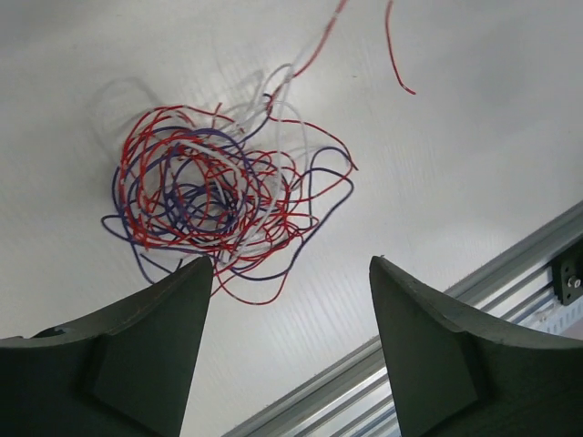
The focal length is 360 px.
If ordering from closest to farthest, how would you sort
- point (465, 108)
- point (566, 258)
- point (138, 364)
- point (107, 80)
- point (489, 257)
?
point (138, 364)
point (107, 80)
point (465, 108)
point (489, 257)
point (566, 258)

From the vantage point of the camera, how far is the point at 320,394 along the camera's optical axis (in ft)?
1.10

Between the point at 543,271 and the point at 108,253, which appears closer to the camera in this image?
the point at 108,253

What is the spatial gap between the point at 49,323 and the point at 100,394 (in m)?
0.21

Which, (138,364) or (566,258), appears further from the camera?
(566,258)

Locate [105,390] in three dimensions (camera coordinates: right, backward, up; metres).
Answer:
(-0.036, -0.068, -0.032)

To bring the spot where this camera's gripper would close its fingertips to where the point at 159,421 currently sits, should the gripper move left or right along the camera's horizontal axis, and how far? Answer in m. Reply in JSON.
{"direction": "left", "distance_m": 0.034}

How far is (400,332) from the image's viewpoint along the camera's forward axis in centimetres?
10.9

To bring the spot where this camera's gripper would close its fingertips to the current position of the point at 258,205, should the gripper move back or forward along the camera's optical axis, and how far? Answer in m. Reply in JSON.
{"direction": "forward", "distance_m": 0.107}

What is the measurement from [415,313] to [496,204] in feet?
1.00

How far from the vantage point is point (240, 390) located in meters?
0.30

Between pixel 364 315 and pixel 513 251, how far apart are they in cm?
18.5

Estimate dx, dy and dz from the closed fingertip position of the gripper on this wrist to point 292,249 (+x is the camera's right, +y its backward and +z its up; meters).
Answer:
(0.001, -0.131, -0.003)

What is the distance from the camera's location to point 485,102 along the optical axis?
307mm

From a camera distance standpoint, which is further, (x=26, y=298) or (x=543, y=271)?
(x=543, y=271)

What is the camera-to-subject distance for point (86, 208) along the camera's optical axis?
0.22m

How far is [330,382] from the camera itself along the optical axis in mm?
336

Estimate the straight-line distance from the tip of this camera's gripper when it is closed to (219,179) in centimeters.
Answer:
11.5

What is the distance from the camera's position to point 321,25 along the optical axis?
23.9cm

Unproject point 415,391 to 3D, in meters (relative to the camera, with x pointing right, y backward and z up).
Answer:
(0.033, -0.096, -0.045)

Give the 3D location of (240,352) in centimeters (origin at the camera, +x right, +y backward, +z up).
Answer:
(-4.4, -29.1, -10.5)

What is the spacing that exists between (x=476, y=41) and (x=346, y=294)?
0.769 ft

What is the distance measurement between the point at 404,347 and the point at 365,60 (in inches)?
8.60

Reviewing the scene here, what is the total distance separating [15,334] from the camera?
226mm

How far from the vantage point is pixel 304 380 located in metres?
0.32

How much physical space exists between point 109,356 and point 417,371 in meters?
0.07

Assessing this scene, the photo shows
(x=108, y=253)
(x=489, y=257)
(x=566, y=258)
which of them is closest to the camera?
(x=108, y=253)
